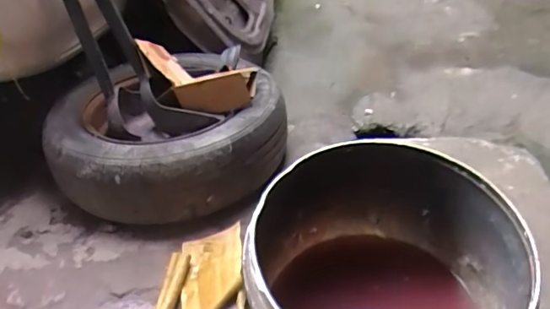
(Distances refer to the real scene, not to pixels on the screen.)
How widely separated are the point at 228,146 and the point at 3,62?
1.713 ft

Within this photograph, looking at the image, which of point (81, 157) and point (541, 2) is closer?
point (81, 157)

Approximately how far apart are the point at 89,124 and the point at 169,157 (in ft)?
1.038

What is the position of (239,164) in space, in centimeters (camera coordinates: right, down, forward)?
(-7.6, 2.1, 104.7)

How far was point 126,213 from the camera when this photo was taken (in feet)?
3.495

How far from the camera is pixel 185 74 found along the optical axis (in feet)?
4.058

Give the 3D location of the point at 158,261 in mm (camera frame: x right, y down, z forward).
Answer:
(-242, 221, 997)

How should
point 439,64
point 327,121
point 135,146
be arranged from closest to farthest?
point 135,146 < point 327,121 < point 439,64

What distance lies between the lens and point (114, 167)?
982 mm

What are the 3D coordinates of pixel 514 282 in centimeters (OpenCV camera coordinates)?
(26.6, 14.2, 53.6)

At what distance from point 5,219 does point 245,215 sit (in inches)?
22.75

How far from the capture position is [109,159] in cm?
98.7

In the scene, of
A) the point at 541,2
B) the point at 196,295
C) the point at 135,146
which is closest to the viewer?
the point at 196,295

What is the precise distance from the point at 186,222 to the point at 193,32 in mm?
616

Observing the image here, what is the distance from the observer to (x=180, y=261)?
95.5 centimetres

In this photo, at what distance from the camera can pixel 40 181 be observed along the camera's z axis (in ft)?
5.008

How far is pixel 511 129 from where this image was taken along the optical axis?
4.372 feet

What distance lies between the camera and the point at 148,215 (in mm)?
1073

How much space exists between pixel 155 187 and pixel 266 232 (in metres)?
0.426

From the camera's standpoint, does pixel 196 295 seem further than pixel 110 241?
No

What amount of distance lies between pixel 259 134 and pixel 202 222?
231 mm

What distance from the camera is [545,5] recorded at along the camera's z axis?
186.0cm
